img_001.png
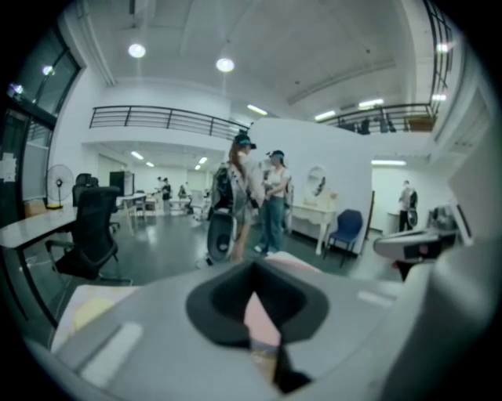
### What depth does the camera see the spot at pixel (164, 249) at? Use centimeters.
Roughly 157 cm

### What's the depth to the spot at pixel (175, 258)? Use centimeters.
Roughly 140 cm

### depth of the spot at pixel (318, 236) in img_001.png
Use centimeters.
Roughly 220 cm

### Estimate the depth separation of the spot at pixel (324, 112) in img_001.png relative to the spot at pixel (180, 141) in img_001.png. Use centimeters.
Roughly 191 cm

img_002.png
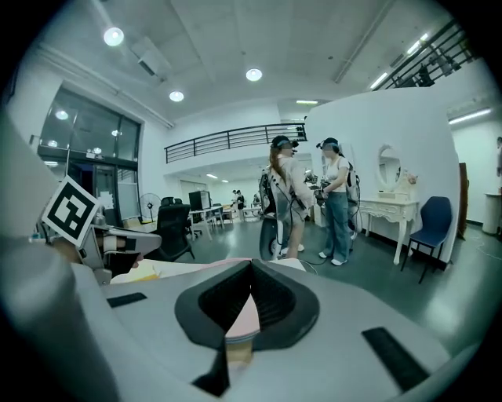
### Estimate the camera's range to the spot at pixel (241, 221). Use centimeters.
Roughly 456 cm

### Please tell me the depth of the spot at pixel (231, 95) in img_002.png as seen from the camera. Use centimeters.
Roughly 392 cm

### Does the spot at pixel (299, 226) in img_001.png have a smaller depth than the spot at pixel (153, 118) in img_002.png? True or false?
True

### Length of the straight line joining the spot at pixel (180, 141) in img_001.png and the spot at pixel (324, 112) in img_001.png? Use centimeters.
Roughly 739 cm

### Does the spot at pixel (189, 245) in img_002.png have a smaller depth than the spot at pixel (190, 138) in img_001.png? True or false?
True

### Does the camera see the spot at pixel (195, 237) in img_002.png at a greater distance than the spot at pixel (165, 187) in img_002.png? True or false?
False

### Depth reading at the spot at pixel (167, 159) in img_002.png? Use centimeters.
Roughly 455 cm

